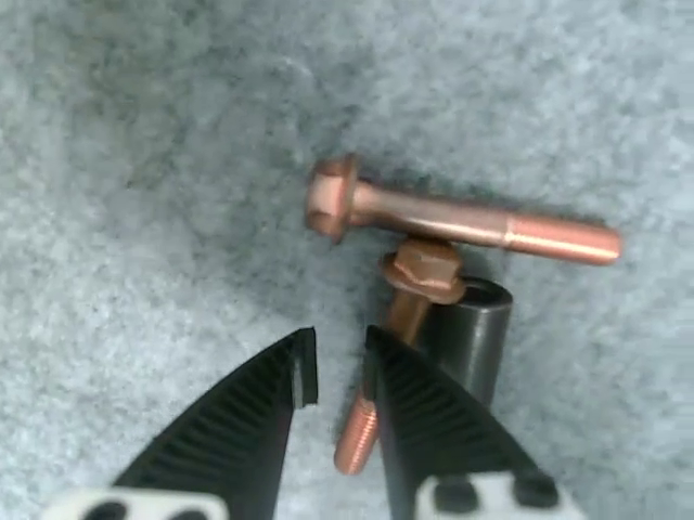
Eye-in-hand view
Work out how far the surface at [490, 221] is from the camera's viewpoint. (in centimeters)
11.1
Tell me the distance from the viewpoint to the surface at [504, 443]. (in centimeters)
8.3
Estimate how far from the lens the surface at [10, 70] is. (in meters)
0.112
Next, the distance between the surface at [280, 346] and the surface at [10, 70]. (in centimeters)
8.8
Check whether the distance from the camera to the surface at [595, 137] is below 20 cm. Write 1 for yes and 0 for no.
1
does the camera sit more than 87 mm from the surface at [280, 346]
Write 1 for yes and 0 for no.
1
